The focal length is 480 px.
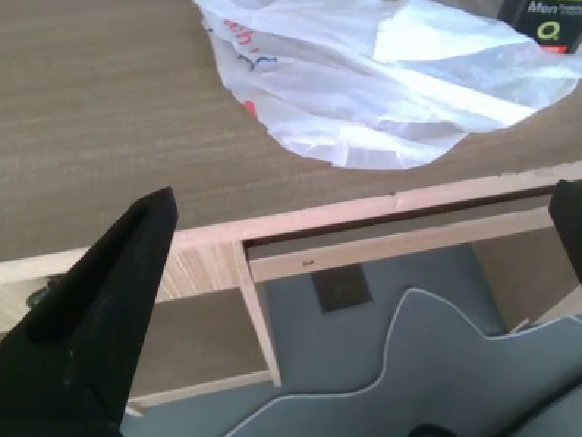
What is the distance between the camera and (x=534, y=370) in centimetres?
98.2

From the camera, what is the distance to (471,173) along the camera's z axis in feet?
1.188

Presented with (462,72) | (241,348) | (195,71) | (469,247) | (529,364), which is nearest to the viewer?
(462,72)

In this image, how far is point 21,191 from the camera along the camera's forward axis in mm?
362

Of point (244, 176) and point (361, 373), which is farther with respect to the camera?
point (361, 373)

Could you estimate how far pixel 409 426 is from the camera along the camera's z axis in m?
0.935

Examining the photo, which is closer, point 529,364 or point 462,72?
point 462,72

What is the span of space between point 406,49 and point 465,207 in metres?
0.204

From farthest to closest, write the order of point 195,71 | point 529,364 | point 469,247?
point 469,247
point 529,364
point 195,71

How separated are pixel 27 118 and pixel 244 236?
0.678 ft

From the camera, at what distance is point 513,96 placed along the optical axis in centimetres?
34.9

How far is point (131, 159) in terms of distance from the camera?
0.375 m

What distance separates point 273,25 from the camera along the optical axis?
0.360 metres

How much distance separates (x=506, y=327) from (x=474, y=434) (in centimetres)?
24.1

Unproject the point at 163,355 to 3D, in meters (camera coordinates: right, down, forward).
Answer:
(-0.223, 0.247, 0.866)

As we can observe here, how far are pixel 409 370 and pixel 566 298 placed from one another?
0.348m

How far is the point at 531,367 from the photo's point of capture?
0.986m

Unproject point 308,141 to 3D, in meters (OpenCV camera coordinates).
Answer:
(0.015, -0.055, 0.349)

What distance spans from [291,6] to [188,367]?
0.680 meters

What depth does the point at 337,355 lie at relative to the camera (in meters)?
1.008

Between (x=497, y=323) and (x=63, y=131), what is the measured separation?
37.94 inches

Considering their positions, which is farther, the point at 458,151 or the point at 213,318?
the point at 213,318

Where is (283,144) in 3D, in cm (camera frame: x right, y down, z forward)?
(-0.3, -5.4, 36.1)
